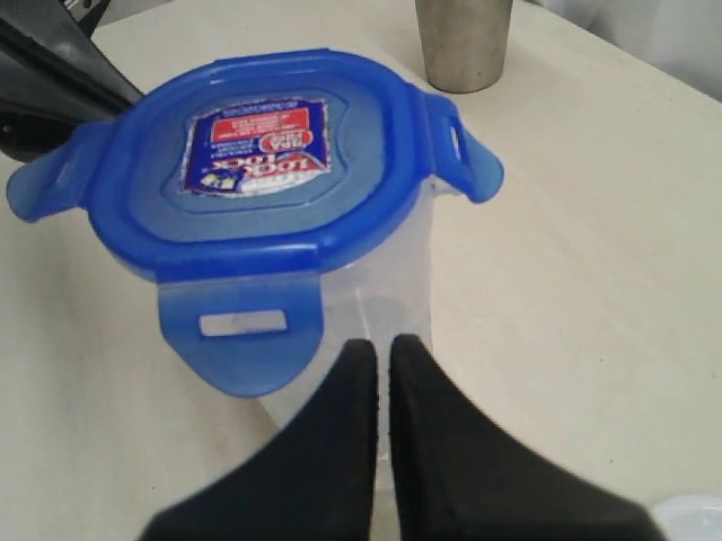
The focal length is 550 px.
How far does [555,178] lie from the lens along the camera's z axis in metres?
0.392

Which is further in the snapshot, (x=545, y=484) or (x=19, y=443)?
(x=19, y=443)

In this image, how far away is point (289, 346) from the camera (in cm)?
11.7

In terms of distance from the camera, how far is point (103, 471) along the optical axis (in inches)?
11.31

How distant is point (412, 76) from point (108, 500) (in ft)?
1.290

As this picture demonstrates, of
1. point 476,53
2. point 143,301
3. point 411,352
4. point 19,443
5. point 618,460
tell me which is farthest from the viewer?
point 476,53

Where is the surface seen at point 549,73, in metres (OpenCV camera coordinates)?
(0.162, -0.148, 0.478)

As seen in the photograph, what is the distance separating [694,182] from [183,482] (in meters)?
0.362

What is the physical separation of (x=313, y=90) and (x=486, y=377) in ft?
0.660

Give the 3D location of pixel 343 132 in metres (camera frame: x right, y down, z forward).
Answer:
(-0.004, -0.028, 0.137)

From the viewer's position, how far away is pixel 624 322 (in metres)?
0.309

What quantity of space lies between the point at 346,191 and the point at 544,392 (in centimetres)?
21.1

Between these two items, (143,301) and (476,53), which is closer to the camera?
(143,301)

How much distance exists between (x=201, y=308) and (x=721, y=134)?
1.373ft

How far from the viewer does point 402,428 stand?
0.093m

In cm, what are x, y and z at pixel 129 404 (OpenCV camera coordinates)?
(-12.8, 8.8, 31.1)

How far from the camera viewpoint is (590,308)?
319 mm

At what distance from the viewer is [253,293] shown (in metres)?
0.114

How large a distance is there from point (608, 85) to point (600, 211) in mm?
148

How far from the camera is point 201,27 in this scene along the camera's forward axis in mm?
611

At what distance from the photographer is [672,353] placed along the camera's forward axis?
11.57 inches

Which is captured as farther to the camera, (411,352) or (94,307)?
(94,307)

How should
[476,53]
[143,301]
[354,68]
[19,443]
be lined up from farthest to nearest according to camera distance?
1. [476,53]
2. [143,301]
3. [19,443]
4. [354,68]
